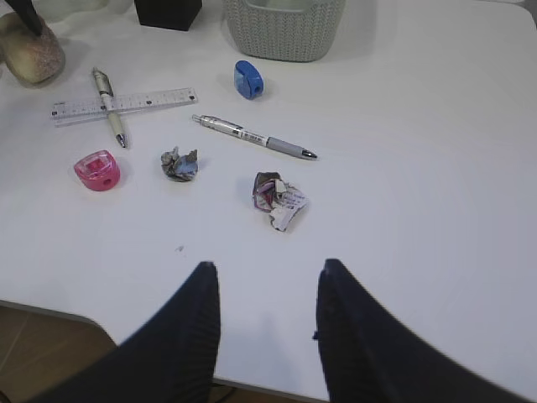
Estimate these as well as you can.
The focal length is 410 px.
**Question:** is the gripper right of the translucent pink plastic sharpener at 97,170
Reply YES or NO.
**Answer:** YES.

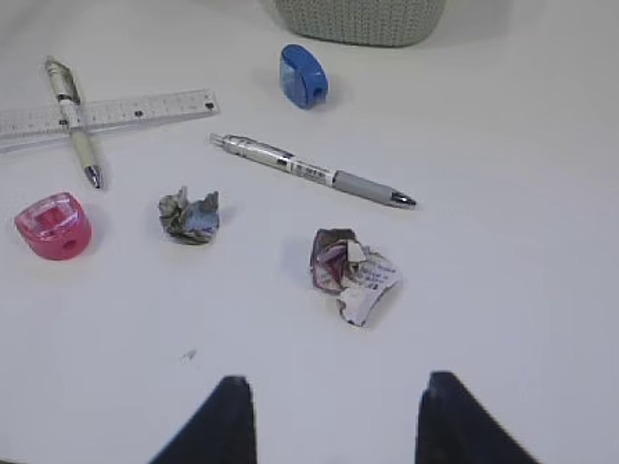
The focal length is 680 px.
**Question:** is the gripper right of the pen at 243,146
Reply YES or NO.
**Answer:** YES.

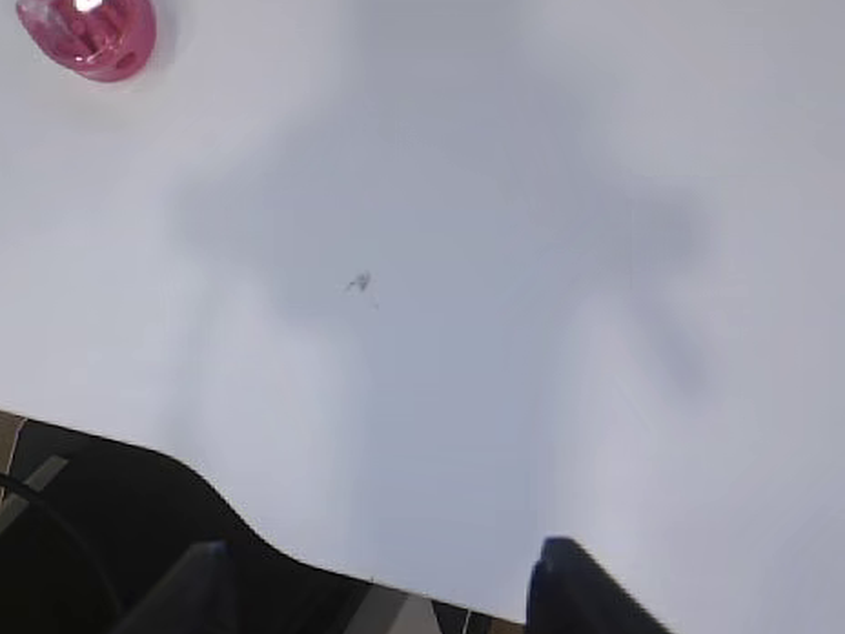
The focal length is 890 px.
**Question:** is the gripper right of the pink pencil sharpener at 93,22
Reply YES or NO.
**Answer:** YES.

